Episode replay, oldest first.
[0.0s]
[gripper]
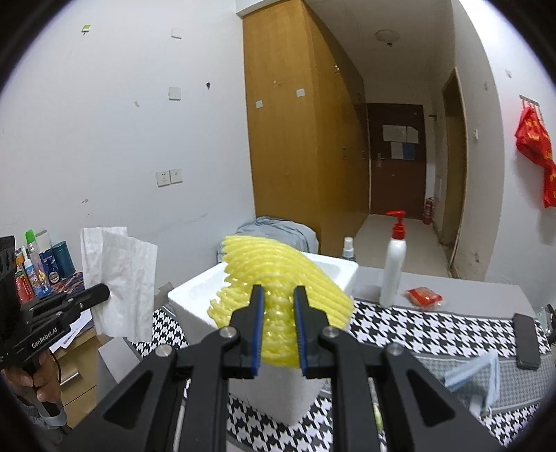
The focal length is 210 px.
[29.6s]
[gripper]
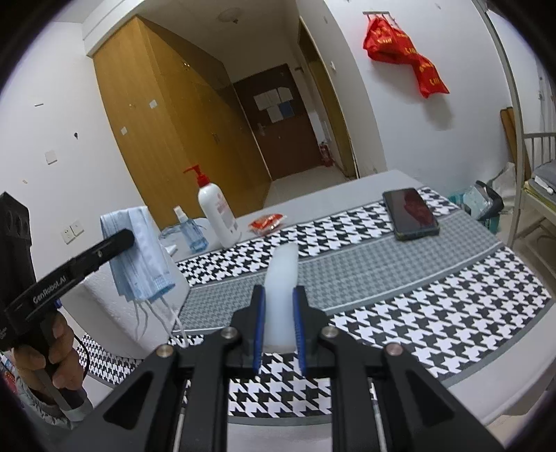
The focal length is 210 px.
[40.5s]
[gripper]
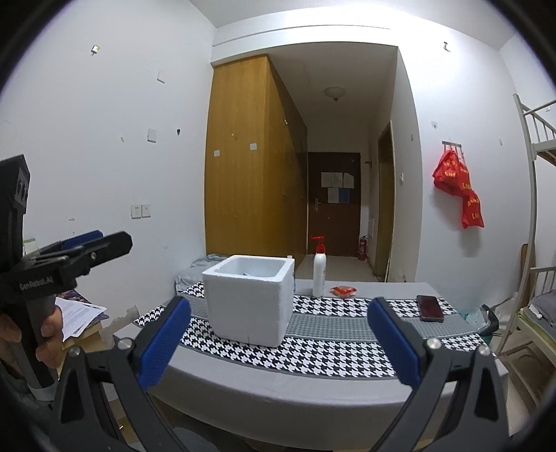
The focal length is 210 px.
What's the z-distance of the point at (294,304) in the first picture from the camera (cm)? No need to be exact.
11

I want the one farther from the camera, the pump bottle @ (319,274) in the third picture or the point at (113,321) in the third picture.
point at (113,321) in the third picture

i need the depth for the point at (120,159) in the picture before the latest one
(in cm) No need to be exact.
133

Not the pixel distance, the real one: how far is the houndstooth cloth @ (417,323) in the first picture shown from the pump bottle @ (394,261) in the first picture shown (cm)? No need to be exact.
14

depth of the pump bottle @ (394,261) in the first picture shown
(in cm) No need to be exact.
36

